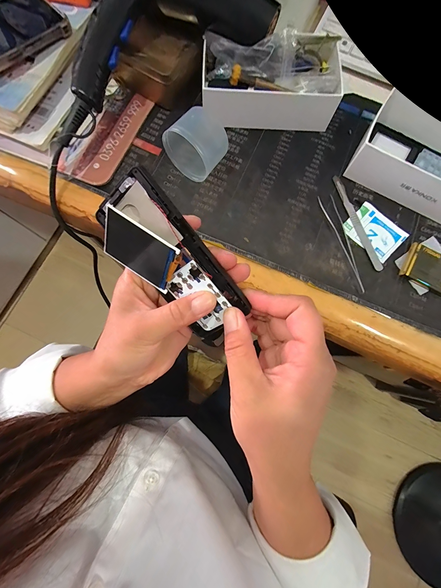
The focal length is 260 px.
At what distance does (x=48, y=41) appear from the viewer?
0.303m

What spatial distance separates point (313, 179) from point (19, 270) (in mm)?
1096

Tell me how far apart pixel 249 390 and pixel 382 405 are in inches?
42.74

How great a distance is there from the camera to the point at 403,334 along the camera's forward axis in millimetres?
300

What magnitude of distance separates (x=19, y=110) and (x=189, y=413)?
0.431 m

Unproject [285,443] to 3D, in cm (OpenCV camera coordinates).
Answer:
(3.9, 9.0, 15.7)

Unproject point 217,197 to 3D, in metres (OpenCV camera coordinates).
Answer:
(-0.003, -0.122, 0.330)

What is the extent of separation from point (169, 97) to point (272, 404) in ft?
1.270

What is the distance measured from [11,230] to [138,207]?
37.99 inches

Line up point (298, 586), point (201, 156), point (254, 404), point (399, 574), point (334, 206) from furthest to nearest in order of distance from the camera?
point (399, 574) → point (334, 206) → point (201, 156) → point (298, 586) → point (254, 404)

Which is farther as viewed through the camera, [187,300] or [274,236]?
[274,236]

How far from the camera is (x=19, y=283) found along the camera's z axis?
40.13 inches

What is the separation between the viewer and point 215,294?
7.51 inches

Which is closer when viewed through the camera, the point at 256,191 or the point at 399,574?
the point at 256,191

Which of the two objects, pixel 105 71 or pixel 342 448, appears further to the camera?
pixel 342 448

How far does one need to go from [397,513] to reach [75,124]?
137.9cm

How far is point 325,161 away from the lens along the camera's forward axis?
0.344 metres

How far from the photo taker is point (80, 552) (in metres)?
0.170

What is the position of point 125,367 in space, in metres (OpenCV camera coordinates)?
(-0.072, 0.055, 0.196)

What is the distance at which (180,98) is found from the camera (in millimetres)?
353

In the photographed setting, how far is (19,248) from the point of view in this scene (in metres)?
0.935

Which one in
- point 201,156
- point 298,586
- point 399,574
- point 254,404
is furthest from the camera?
point 399,574

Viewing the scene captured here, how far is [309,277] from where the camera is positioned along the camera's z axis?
30.6cm
